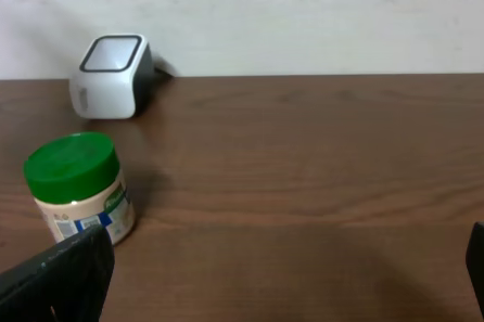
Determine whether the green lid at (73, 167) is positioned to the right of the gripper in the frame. No
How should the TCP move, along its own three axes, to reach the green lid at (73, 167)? Left: 158 millimetres, down: 62 millimetres, forward: 150 millimetres
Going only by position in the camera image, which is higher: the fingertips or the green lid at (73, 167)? The green lid at (73, 167)
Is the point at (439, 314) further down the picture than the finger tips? Yes
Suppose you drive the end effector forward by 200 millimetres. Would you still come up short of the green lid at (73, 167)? No
